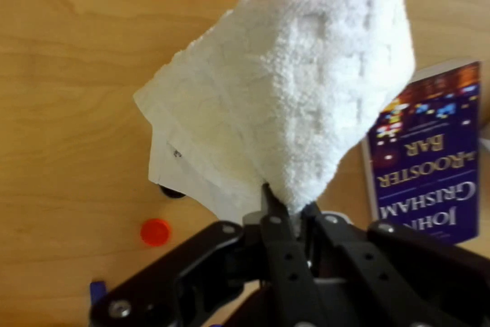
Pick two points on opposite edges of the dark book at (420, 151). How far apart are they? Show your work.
True span ≈ 12.3 cm
Edges: (364, 151), (478, 152)
Apparent span = √((478 − 364)² + (152 − 151)²) = 114 px
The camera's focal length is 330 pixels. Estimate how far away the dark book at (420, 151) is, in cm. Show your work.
Depth = focal length × true span / apparent span = 330 × 12.3 / 114 = 35.6 cm
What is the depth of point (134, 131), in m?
0.32
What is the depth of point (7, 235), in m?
0.36
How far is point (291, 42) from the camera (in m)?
0.13
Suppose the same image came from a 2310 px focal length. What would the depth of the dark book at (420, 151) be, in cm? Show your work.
Depth = focal length × true span / apparent span = 2310 × 12.3 / 114 = 249.2 cm
